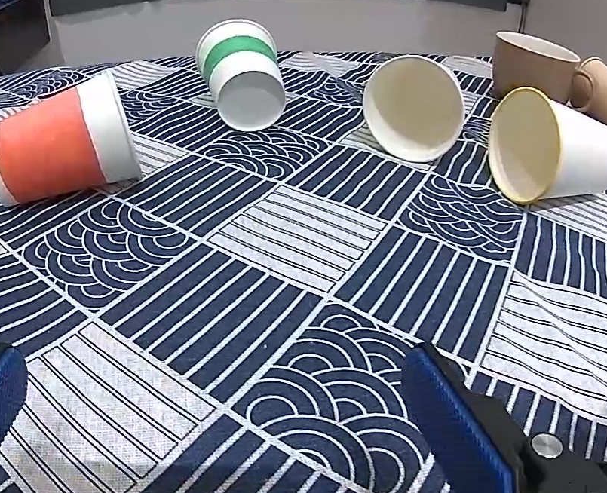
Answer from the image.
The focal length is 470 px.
Input: Are the camera and the point at (96, 345) separated by more than 9 centimeters? (yes/no)
Output: yes
Input: How far away from the viewer does the point at (51, 51) sit (cm)? A rough figure will do.
Output: 91
Input: Who is nearer to the camera, the point at (316, 313) or the point at (537, 134)?
Output: point at (316, 313)
Input: What's the z-distance of the point at (357, 449) from the camera (cm)? A rough figure will do.
Output: 15
Input: Straight-line distance, the point at (51, 51) to the point at (316, 313) (cm)? A rough figure will do.
Output: 104
